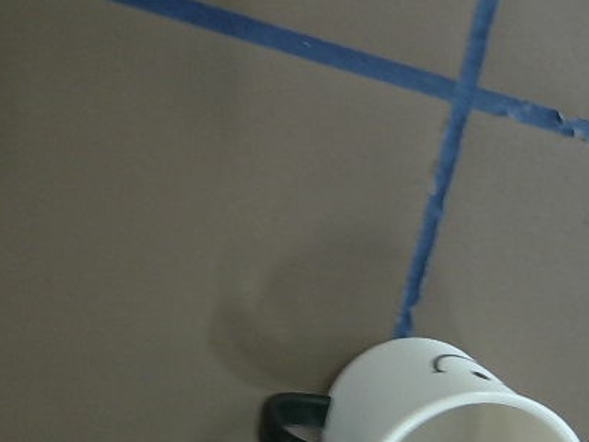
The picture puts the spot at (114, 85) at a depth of 29.4 cm.
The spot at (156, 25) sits 29.3 cm from the camera.
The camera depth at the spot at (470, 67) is 31.2 cm.
